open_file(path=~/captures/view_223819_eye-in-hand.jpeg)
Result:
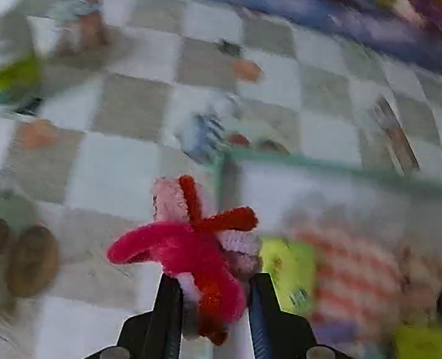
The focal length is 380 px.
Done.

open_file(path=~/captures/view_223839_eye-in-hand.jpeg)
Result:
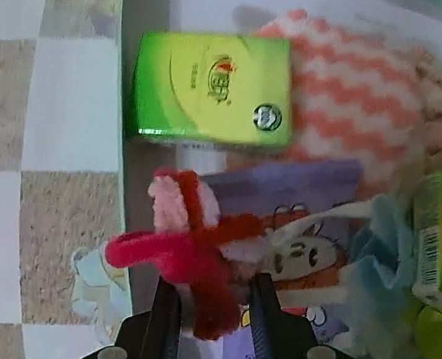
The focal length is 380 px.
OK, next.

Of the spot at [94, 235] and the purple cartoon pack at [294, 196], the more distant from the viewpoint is the spot at [94, 235].
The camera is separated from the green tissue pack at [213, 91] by 5.7 inches.
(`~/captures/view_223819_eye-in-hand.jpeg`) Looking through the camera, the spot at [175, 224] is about 4.4 inches away.
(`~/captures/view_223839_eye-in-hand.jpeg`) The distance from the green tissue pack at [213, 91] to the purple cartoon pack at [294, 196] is 2.0 inches.
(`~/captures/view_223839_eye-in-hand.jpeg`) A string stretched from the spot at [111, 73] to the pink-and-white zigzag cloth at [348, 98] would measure 4.3 inches.
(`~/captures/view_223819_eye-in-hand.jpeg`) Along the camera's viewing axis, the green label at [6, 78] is 9.7 inches out.
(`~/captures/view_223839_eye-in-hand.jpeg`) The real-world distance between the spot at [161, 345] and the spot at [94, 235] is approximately 3.4 inches.
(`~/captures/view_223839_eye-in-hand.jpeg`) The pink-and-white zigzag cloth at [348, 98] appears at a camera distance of 5.9 inches.
